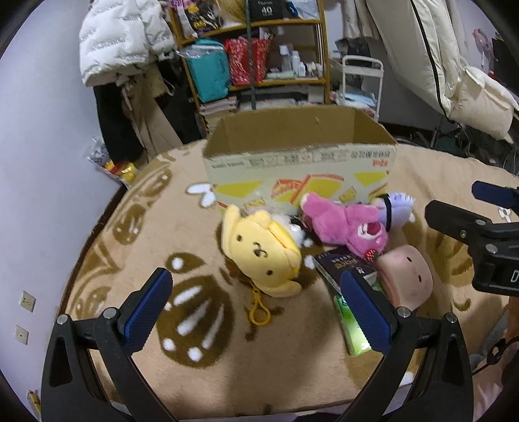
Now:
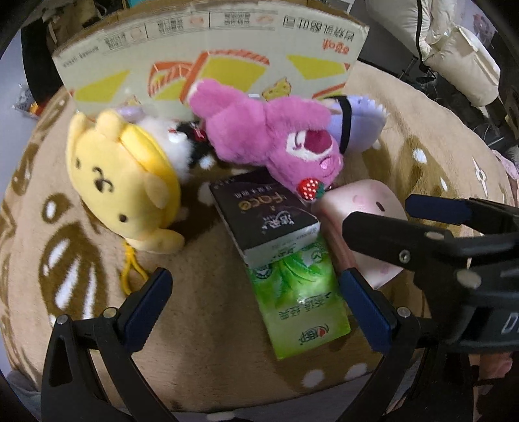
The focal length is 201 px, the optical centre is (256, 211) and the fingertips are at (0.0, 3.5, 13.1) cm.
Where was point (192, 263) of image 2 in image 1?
[302, 302]
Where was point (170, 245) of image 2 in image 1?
[295, 289]
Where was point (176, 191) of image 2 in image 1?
[300, 259]
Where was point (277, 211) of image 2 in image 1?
[355, 267]
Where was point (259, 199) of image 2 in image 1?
[345, 262]
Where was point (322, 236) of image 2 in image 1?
[378, 280]
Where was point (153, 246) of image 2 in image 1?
[283, 290]
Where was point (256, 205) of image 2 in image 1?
[344, 266]
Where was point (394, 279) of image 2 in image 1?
[421, 305]
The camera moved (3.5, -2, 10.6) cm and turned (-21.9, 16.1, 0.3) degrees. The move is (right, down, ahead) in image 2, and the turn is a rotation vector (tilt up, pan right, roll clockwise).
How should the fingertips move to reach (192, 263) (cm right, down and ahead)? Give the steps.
Same point in image 1: (302, 302)
Lens distortion: too large to triangulate
Estimated depth: about 13.6 cm
Right of the camera: about -4.6 cm
Down from the camera: about 3.7 cm
From the fingertips = (right, down, depth) - fingertips = (-4.6, 3.7, 13.6) - (0.0, 3.5, 13.1) = (-4.6, 0.2, 0.5) cm
Would the fingertips close on that exact spot? maybe
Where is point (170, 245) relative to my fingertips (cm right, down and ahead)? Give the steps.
Same point in image 1: (295, 289)
Lens distortion: too large to triangulate
Estimated depth: about 12.1 cm
Right of the camera: about -5.7 cm
Down from the camera: about 2.2 cm
From the fingertips = (right, down, depth) - fingertips = (-5.7, 2.2, 12.1) - (0.0, 3.5, 13.1) = (-5.7, -1.3, -1.0) cm
Would the fingertips close on that exact spot? no
